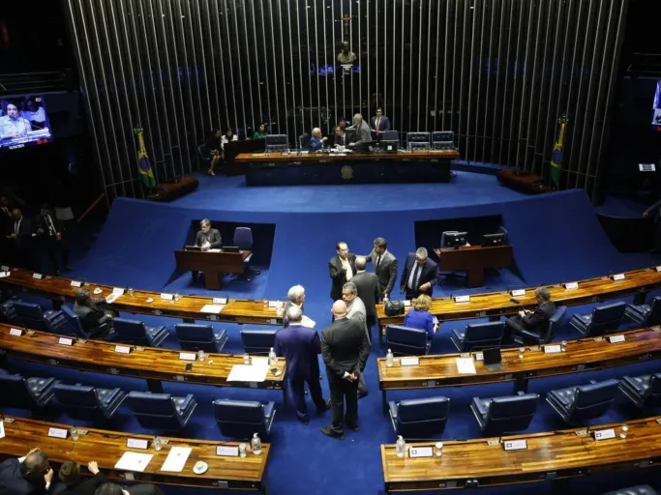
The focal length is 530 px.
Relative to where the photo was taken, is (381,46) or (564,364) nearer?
(564,364)

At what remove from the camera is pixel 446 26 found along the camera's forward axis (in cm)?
1449

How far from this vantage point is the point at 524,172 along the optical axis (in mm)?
12369

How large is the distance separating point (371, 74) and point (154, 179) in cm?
701

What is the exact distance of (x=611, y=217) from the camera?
1078cm

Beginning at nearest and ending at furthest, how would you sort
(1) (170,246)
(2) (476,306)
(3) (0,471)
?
1. (3) (0,471)
2. (2) (476,306)
3. (1) (170,246)

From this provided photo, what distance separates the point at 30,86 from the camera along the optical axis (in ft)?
42.2

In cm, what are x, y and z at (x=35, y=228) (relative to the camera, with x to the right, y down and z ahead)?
(-592, -38, 1085)

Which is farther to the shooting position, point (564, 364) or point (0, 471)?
point (564, 364)

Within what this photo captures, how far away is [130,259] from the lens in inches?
413

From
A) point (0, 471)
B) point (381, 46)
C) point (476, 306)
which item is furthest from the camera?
point (381, 46)

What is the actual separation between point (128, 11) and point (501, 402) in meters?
11.9

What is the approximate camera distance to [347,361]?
543 cm

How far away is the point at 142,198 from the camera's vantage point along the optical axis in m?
12.7

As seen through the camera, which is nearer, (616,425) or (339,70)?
(616,425)

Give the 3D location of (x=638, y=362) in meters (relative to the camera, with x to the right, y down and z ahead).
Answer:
(3.51, 1.31, 6.01)

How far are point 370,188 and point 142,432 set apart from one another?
25.6 feet

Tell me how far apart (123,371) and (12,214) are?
17.7ft

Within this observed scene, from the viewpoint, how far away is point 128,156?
12635mm

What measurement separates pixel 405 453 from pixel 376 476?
0.83 m

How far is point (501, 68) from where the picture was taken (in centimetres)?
1396

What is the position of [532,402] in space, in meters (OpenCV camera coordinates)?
(1.95, 1.50, 5.09)

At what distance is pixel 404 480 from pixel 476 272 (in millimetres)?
5653
